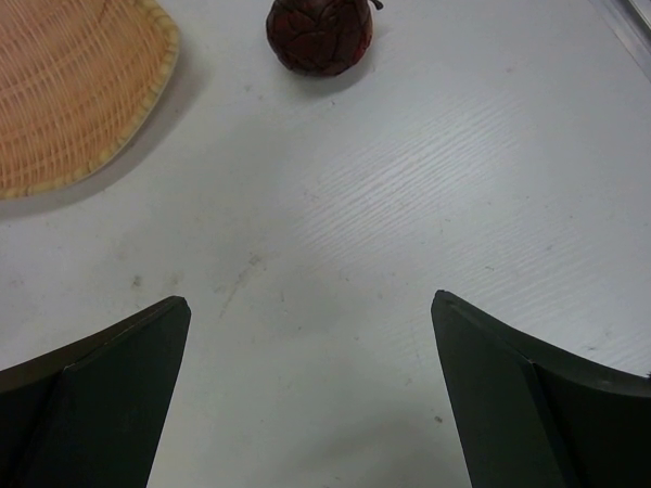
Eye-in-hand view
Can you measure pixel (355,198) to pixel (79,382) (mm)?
234 millimeters

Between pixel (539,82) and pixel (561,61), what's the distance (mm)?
19 millimeters

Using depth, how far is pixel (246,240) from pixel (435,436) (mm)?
186 millimeters

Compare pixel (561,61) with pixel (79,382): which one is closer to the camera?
pixel (79,382)

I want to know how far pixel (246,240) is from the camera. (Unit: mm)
313 millimeters

